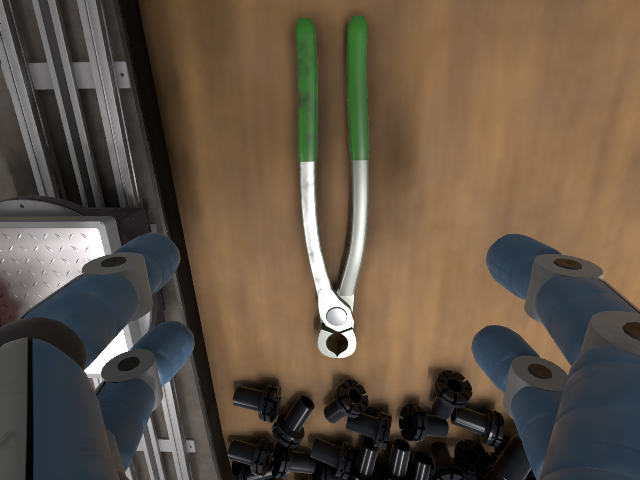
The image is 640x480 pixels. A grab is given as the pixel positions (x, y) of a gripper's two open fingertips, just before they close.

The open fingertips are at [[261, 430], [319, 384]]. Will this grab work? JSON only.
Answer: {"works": true}

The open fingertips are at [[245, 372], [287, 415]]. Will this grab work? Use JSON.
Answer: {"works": false, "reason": "finger_hits_object"}

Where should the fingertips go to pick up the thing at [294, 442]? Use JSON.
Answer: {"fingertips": [[225, 384], [313, 431]]}

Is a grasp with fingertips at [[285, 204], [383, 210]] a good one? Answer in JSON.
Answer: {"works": true}

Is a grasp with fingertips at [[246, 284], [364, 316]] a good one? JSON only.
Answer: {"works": false, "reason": "off_balance"}

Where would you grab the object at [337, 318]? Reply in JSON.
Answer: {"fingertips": [[284, 209], [385, 209]]}

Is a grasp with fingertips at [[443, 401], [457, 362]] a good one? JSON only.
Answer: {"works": true}

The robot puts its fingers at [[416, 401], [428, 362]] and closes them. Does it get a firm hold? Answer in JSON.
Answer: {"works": false, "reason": "slips"}

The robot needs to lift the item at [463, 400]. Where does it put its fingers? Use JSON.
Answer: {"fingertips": [[441, 405], [455, 358]]}

